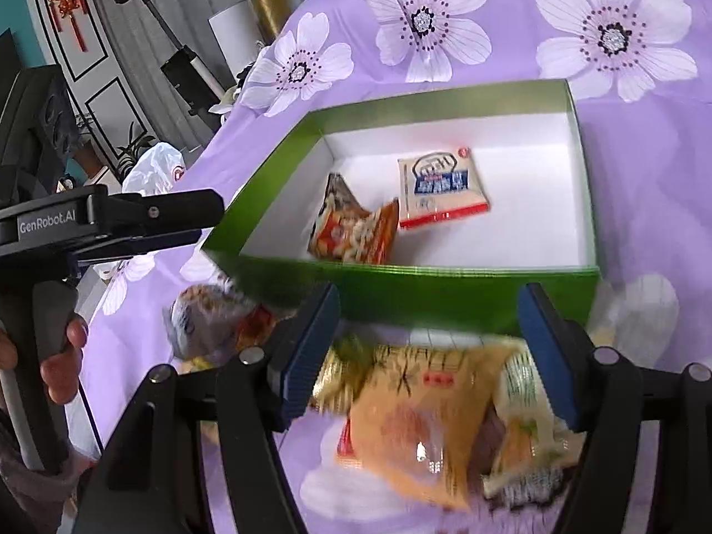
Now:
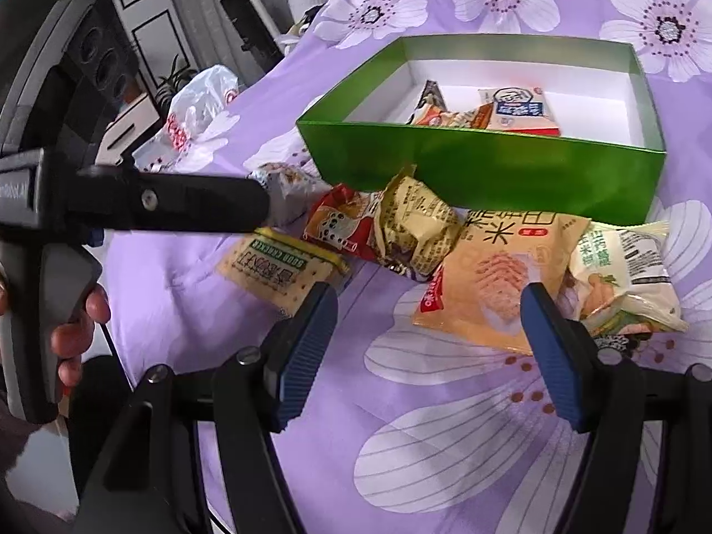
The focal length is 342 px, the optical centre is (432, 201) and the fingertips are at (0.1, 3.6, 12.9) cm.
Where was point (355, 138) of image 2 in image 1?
[255, 269]
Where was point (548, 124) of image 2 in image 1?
[475, 199]
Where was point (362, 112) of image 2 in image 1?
[273, 218]
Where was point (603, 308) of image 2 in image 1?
[519, 466]
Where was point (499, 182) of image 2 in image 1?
[410, 304]
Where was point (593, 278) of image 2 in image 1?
[513, 424]
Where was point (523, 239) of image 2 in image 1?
[427, 390]
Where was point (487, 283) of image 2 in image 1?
[391, 441]
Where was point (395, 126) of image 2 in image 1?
[290, 262]
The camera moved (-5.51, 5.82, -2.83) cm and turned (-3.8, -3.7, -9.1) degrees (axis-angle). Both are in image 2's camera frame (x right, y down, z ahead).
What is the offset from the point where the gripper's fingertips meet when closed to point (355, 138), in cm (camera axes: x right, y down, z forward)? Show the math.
In image 1: (255, 269)
Lens distortion: too large to triangulate
Depth by eye ≈ 24.2 cm
Right of the camera ≈ -5.6 cm
Down from the camera ≈ -4.6 cm
From the fingertips = (right, down, depth) − fingertips = (-5.6, -4.6, 24.2) − (0.1, 3.6, 12.9) = (-5.7, -8.2, 11.3) cm
Would closing now pinch that exact spot? no
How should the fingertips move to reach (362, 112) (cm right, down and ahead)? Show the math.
In image 1: (273, 218)
Lens distortion: too large to triangulate
Depth by eye ≈ 33.6 cm
Right of the camera ≈ -7.2 cm
Down from the camera ≈ -9.1 cm
From the fingertips = (right, down, depth) − fingertips = (-7.2, -9.1, 33.6) − (0.1, 3.6, 12.9) = (-7.3, -12.7, 20.7) cm
Would closing now pinch that exact spot? no
